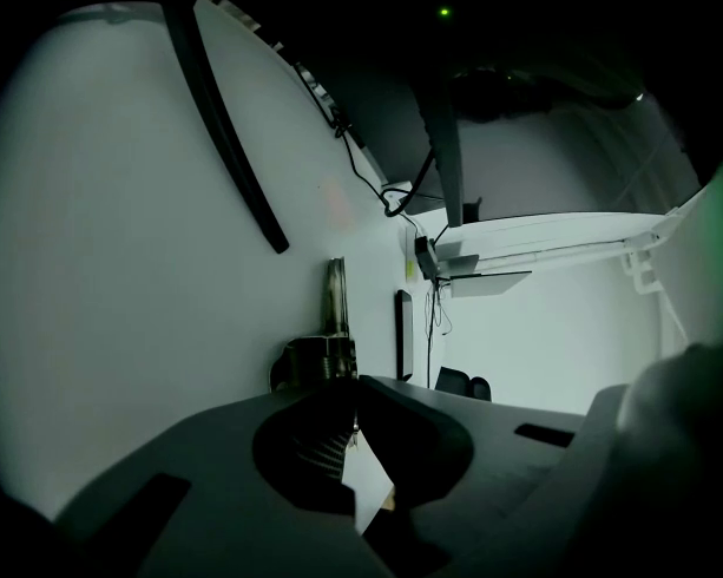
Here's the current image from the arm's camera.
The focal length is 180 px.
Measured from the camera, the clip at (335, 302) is 14 cm away.
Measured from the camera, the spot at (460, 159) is 10 cm away.
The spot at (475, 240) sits 84 cm from the camera.
